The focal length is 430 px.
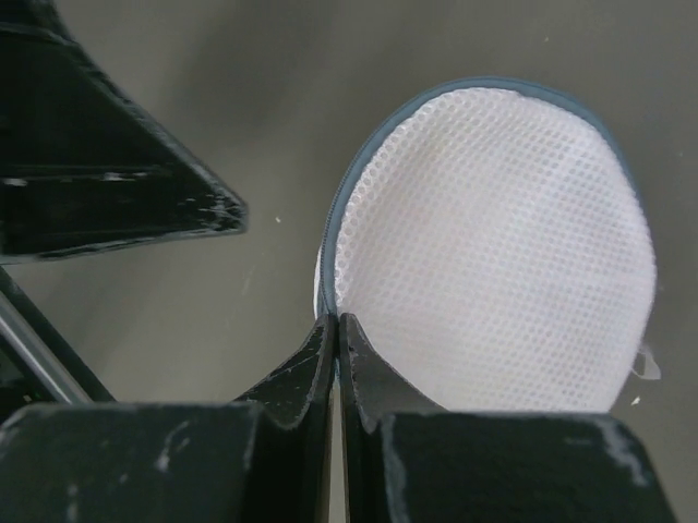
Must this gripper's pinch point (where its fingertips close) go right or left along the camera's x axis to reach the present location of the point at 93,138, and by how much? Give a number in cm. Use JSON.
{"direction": "left", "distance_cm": 7.6}

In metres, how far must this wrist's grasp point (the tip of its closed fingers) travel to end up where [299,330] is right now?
0.19

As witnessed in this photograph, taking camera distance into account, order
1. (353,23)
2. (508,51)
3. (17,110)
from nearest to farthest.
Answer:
(17,110) → (508,51) → (353,23)

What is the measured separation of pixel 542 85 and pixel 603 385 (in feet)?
0.64

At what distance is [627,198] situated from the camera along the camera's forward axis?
0.20 m

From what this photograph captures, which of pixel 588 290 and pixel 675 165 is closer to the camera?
pixel 588 290

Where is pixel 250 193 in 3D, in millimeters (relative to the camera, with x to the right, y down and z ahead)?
(-78, -57, 340)

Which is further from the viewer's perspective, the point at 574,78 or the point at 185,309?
the point at 185,309

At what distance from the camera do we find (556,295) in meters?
0.19

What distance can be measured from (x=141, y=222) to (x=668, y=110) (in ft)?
1.00

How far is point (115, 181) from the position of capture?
13.9 cm

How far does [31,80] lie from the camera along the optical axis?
0.12 meters

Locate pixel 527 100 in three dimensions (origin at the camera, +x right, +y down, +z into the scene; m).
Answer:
(0.077, -0.071, 0.182)

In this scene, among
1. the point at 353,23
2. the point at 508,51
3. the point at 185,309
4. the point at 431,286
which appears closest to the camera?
the point at 431,286

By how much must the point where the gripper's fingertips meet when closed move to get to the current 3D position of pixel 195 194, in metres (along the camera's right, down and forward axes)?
(-0.052, -0.046, 0.005)

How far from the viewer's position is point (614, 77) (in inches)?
10.57

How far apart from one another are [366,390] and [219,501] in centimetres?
5.6

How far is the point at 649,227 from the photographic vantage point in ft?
0.87

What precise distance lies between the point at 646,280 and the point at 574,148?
2.81 inches

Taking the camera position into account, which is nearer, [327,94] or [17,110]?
[17,110]

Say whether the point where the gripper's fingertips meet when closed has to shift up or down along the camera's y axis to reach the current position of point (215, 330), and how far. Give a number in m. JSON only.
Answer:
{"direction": "down", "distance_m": 0.034}

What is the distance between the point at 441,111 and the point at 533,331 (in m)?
0.10

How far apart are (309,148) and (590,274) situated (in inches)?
8.41

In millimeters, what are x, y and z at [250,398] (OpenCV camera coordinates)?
(-19, 25, 80)

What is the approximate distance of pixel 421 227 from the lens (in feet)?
0.58

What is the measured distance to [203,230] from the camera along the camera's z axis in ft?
0.53

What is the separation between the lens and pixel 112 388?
0.38 meters
